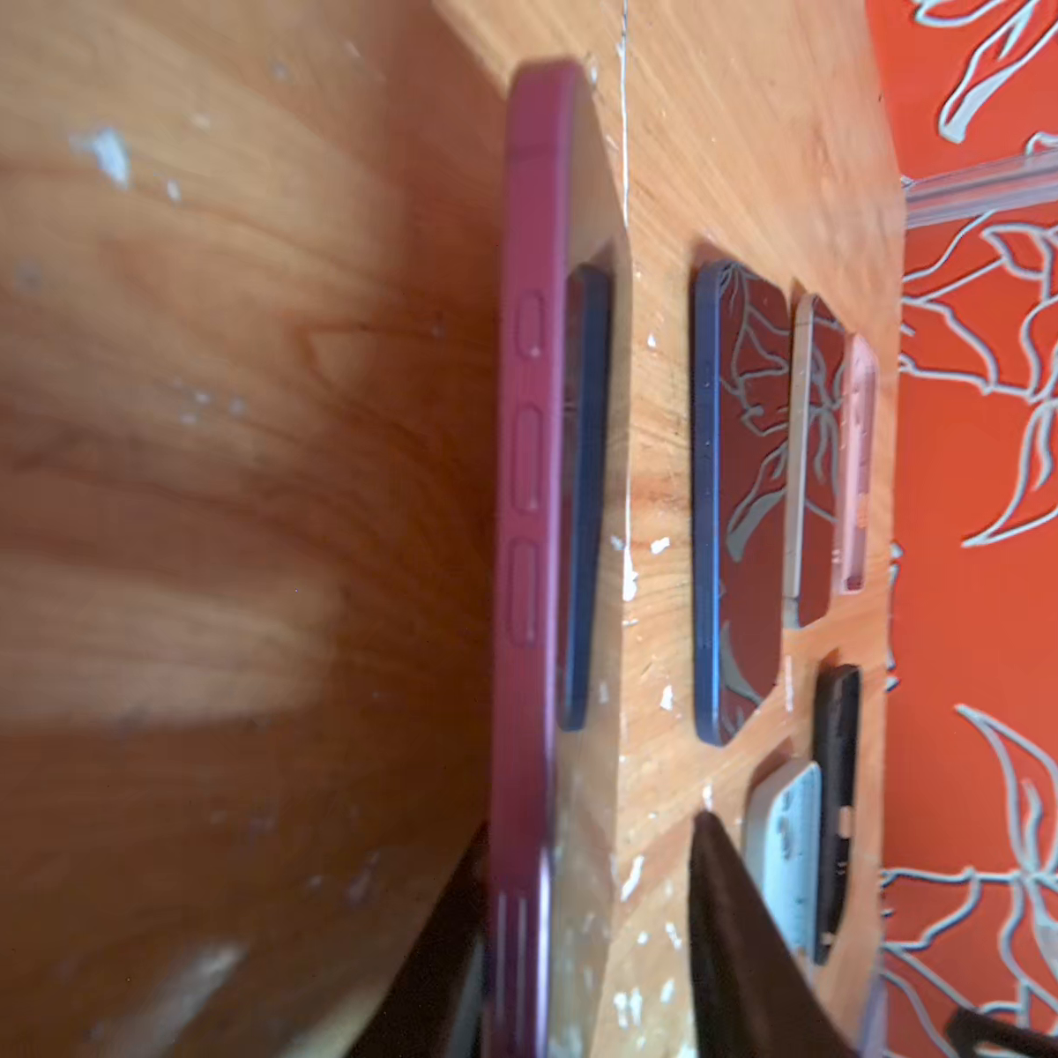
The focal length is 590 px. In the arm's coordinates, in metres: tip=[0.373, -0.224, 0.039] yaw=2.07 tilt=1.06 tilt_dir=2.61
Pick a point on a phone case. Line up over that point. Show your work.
Phone case: at (738, 416)
Where the gripper would land: (467, 809)
Offset right in the image: about 0.109 m
Offset up in the image: about 0.078 m
Image right, in the arm's axes = (cos(yaw), sin(yaw)) = (cos(2.07), sin(2.07)) = (-0.479, 0.878)
Image up, in the arm's axes = (-sin(yaw), cos(yaw)) = (-0.878, -0.479)
Move = offset right * image right + offset up * image up = 0.109 * (-0.479, 0.878) + 0.078 * (-0.878, -0.479) = (-0.121, 0.058) m
Target = tip + move = (0.373, -0.224) + (-0.121, 0.058) = (0.252, -0.166) m
Distance to move = sqrt((-0.121)^2 + 0.058^2) = 0.134 m
Lined up before moving (within 0.02 m)? 0.134 >= 0.02, so no
